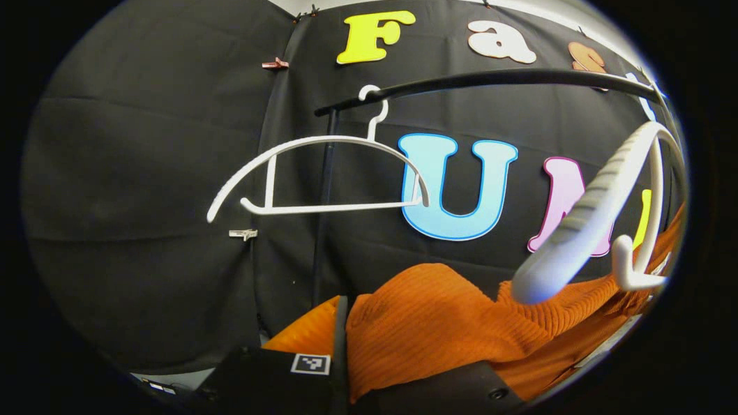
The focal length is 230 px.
* **range to the spot at pixel (528, 212):** 45.6 cm.
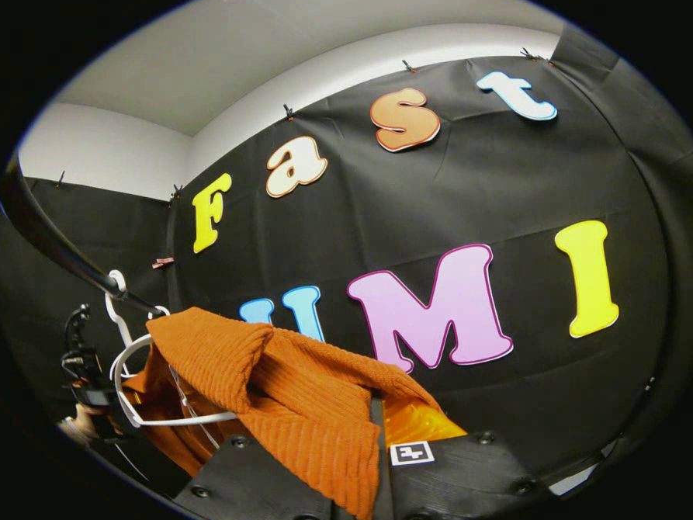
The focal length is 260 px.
* **range to the spot at pixel (386, 348):** 52.2 cm.
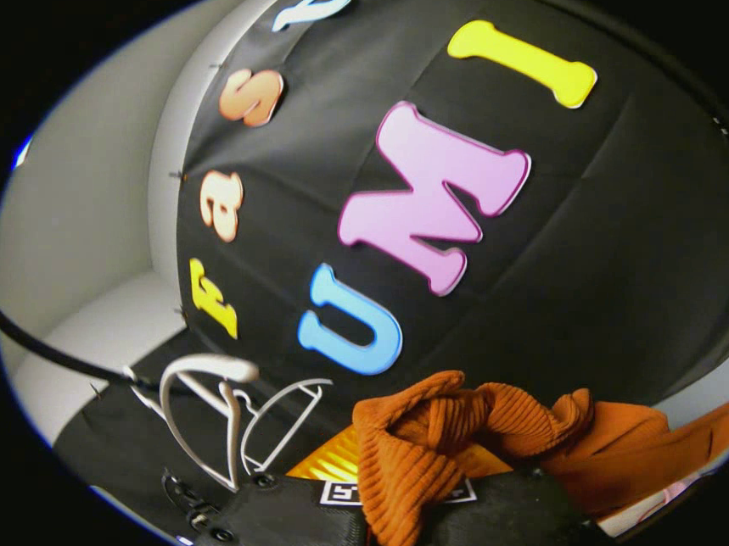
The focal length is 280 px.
* **range to the spot at pixel (569, 317):** 40.6 cm.
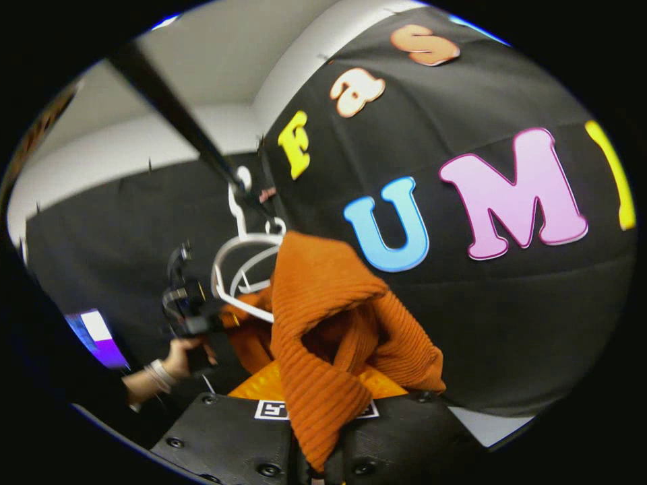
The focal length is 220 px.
* **range to the spot at pixel (309, 177):** 91.3 cm.
